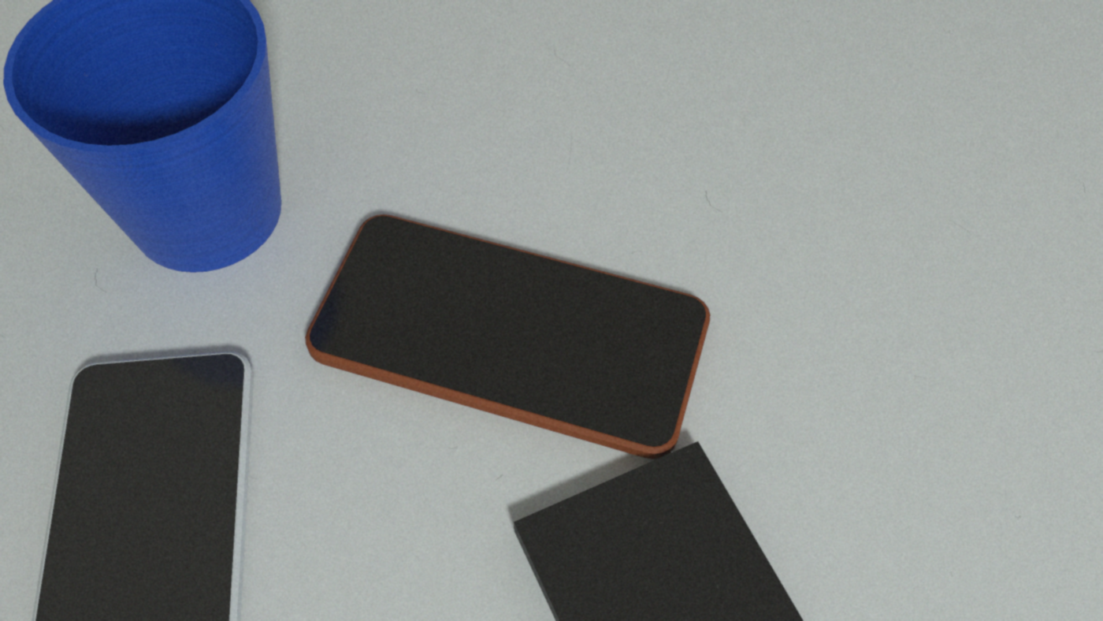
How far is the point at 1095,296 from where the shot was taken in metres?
0.43

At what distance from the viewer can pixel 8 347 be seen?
1.342ft

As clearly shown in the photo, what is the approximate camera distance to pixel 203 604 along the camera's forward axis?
13.72 inches

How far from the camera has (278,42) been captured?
499 mm

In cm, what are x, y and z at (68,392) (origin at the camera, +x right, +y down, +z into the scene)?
(-18.2, 3.1, 39.1)

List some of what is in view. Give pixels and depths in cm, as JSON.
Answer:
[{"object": "cup", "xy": [151, 94], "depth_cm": 42.7}]

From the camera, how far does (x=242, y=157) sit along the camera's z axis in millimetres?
380

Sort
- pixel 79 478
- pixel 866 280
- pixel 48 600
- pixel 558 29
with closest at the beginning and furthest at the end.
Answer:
pixel 48 600, pixel 79 478, pixel 866 280, pixel 558 29

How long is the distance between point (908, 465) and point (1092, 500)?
0.07 metres

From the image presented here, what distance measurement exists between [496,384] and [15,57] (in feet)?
0.68

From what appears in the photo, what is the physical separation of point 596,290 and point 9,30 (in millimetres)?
320

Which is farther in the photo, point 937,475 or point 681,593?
point 937,475

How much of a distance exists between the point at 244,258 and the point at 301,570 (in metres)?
0.14

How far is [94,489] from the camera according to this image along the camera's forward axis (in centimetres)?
36.9

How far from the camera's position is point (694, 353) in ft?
1.32

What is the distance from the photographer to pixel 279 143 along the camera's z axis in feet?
1.53

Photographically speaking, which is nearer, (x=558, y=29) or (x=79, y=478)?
(x=79, y=478)

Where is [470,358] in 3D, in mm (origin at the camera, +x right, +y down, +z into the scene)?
(-31, 19, 399)
